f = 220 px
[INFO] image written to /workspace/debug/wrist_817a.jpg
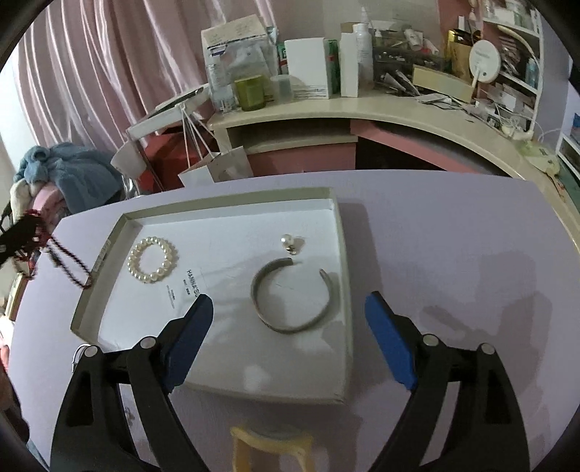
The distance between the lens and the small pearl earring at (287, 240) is 0.206 m.
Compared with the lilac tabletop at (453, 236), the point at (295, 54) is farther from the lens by 0.266 m.
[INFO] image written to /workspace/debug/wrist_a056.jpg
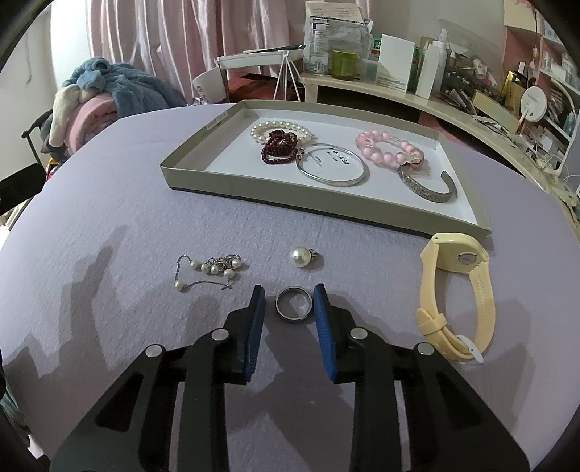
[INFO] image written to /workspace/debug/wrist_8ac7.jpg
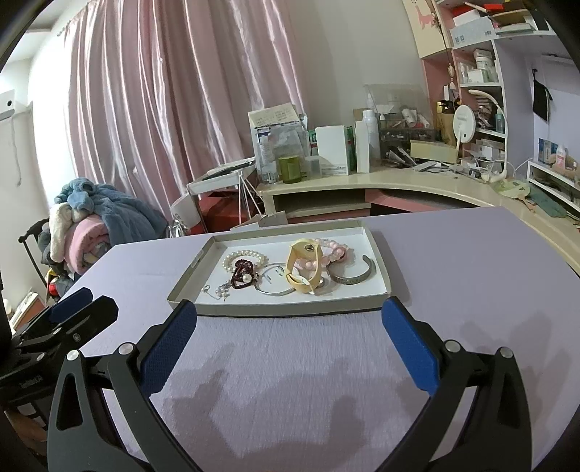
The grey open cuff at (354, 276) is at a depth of 0.301 m.
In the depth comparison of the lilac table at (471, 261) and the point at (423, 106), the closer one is the lilac table at (471, 261).
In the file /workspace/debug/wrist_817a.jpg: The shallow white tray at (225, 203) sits 0.247 m from the camera.
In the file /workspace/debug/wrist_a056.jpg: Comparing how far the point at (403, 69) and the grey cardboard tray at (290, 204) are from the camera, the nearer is the grey cardboard tray at (290, 204).
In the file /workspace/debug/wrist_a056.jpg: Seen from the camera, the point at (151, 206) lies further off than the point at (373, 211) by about 0.034 m.
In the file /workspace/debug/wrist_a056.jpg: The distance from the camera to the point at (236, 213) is 0.174 m.
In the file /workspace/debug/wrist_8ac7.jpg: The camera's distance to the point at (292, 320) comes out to 0.252 m.
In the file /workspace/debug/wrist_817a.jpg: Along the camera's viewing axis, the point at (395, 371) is 0.069 m out.
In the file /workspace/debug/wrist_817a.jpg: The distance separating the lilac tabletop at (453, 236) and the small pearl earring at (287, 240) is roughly 0.175 m.
